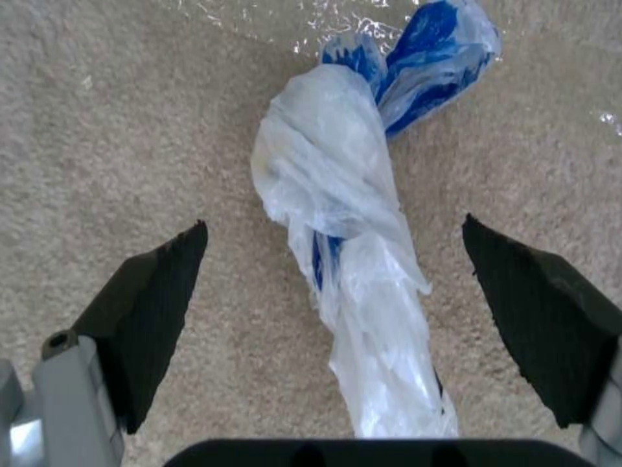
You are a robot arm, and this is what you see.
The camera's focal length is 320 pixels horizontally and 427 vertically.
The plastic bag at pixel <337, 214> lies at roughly 0.12 meters from the camera.
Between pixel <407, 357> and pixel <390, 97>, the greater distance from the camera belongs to pixel <390, 97>.
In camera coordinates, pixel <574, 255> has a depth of 0.18 meters.
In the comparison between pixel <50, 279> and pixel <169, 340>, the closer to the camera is pixel <169, 340>.
